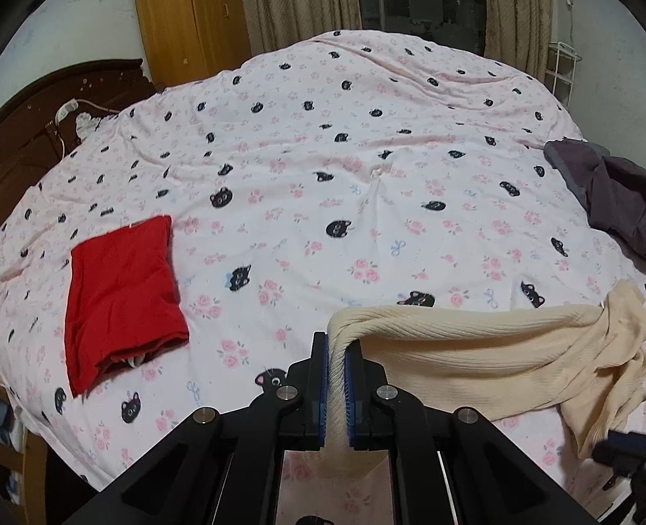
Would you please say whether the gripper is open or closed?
The gripper is nearly closed, with its fingers close together around part of a fabric item.

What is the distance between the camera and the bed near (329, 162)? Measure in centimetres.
38.6 centimetres.

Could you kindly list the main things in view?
Bed with patterned sheet, red folded cloth, cream knit garment, dark grey clothing, curtains, white rack, black gripper

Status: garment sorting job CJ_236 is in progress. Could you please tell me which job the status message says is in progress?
CJ_236

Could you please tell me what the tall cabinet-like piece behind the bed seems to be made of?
It seems to be made of wood.

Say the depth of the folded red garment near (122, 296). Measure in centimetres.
21.7 centimetres.

